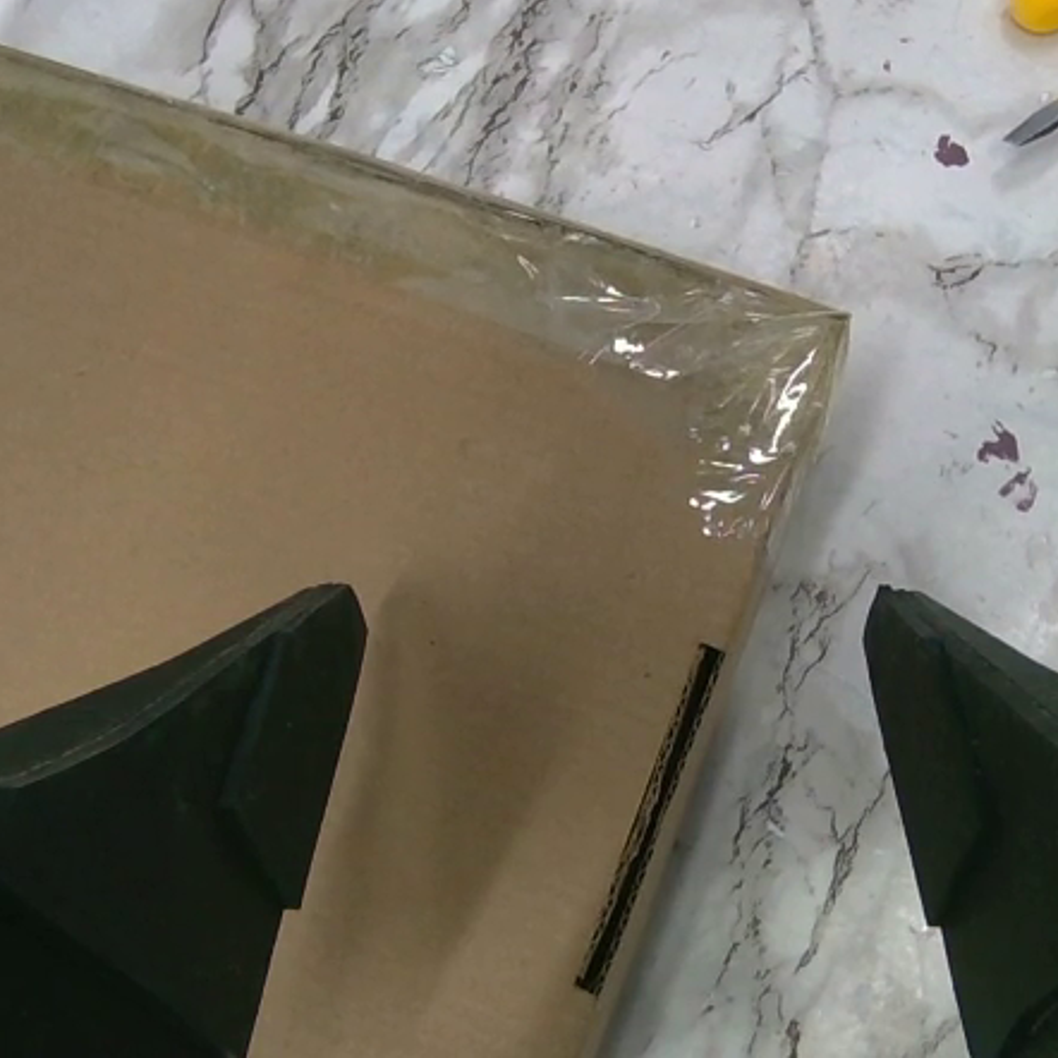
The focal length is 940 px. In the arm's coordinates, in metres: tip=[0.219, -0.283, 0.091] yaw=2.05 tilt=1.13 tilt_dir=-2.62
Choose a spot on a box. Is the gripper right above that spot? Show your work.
Box: at (211, 365)
Where the gripper would land: (622, 623)
Offset right in the image ≈ -0.078 m
Offset up in the image ≈ 0.050 m
Image right, in the arm's axes = (cos(yaw), sin(yaw)) = (cos(2.05), sin(2.05)) = (-0.461, 0.887)
Image up, in the arm's axes = (-sin(yaw), cos(yaw)) = (-0.887, -0.461)
Move = offset right * image right + offset up * image up = -0.078 * (-0.461, 0.887) + 0.050 * (-0.887, -0.461) = (-0.008, -0.092) m
New position = tip + move = (0.219, -0.283) + (-0.008, -0.092) = (0.211, -0.375) m
Distance to move = sqrt((-0.008)^2 + (-0.092)^2) = 0.092 m
Lined up (within 0.02 m)? 0.092 >= 0.02, so no
